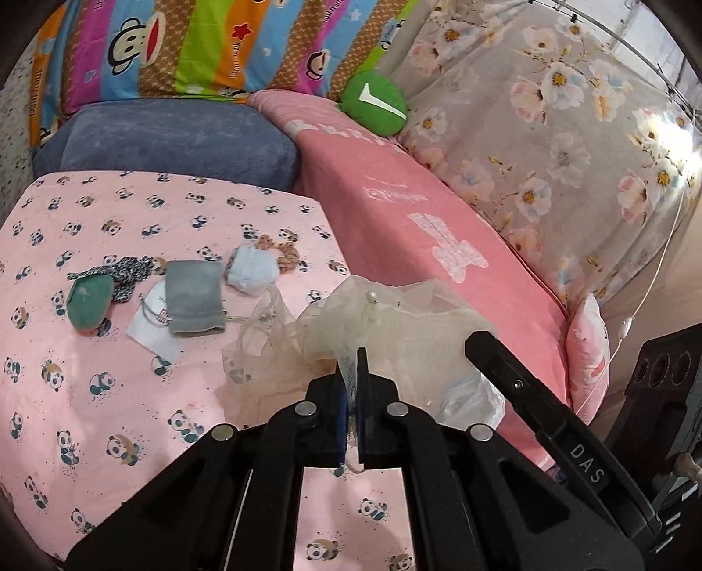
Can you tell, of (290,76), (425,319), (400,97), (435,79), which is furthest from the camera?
(400,97)

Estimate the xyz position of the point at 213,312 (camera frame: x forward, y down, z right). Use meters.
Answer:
(0.283, 0.032, -0.160)

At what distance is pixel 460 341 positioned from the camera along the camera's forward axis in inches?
5.66

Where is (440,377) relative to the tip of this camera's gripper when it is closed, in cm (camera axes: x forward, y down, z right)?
(1.4, 1.8, 5.2)

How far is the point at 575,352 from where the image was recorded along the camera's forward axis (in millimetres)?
594

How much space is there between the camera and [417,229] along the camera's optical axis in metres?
0.617

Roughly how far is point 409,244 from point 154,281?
1.607 ft

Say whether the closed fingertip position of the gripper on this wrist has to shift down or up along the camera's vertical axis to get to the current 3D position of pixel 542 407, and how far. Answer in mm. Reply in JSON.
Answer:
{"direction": "down", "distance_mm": 18}

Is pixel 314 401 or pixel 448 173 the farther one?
pixel 448 173

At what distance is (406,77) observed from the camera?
1.035 m

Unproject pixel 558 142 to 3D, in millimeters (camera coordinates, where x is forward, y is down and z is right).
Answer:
(709, -554, 805)

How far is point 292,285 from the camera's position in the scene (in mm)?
388

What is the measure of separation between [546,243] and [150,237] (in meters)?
1.228

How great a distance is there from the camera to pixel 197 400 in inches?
8.80

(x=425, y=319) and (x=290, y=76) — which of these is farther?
(x=290, y=76)

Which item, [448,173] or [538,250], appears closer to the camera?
[538,250]

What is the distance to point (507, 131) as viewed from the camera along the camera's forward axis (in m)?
0.838

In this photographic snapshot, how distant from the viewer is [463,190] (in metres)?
1.097

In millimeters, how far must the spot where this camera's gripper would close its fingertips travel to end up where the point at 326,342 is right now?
14

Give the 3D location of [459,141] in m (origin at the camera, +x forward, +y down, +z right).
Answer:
(1.015, -0.641, 0.481)

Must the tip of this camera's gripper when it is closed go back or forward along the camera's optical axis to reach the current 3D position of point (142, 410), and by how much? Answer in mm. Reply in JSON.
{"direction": "forward", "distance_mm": 53}

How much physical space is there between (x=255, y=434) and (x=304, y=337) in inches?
2.73

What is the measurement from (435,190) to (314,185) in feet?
1.621

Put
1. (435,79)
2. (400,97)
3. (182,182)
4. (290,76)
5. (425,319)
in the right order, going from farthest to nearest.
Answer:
1. (400,97)
2. (435,79)
3. (290,76)
4. (182,182)
5. (425,319)

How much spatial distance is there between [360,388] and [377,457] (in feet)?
0.103

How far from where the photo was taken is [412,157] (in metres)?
1.228

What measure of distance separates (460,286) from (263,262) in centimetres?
42.5
